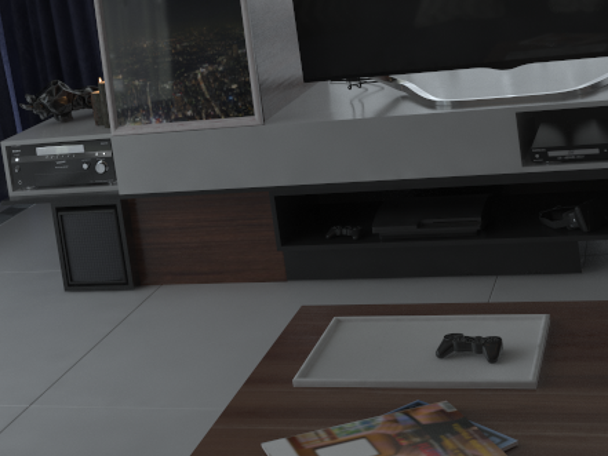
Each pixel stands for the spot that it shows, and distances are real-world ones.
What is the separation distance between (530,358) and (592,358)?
3.9 inches

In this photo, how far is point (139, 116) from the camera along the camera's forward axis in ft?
12.4

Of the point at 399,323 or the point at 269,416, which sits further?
the point at 399,323

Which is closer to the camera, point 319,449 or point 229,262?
point 319,449

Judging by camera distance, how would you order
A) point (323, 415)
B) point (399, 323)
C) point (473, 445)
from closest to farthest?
point (473, 445) → point (323, 415) → point (399, 323)

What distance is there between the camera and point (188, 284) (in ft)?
12.9

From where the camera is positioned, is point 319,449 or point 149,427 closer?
point 319,449

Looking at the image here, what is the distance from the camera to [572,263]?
3.59 m

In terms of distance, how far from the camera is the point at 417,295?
359 cm

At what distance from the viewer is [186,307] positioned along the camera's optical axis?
372 cm

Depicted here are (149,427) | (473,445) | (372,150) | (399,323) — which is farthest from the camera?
(372,150)

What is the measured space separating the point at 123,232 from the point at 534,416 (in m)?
2.14

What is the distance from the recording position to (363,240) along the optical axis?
3.71 meters

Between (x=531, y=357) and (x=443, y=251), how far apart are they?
1.52m

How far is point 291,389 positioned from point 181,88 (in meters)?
1.72

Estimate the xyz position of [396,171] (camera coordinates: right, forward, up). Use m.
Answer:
(0.27, 3.59, 0.17)

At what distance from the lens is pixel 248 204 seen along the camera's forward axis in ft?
12.5

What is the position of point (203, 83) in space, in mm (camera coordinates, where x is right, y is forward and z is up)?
(-303, 3685, 435)

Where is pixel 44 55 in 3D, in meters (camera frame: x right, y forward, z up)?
(-1.16, 5.34, 0.76)

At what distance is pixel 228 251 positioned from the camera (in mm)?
3867

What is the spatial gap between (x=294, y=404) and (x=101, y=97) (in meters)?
2.05

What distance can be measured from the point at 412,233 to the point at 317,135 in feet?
1.30

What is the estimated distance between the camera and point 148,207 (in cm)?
390
